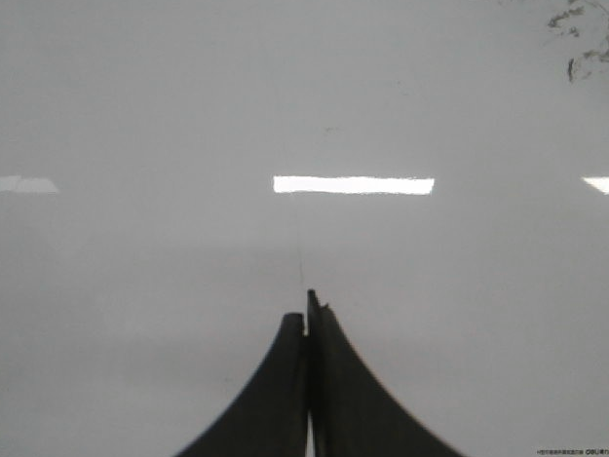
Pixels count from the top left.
<question>How far back from the lens is pixel (160, 24)?</question>
<answer>It's 12.5 inches away.</answer>
<question>pixel (164, 170) further than 8.2 inches from cam
True or false?</question>
<answer>True</answer>
<question>What's the distance from my viewpoint to pixel (357, 302)?</question>
<answer>About 12.3 inches.</answer>
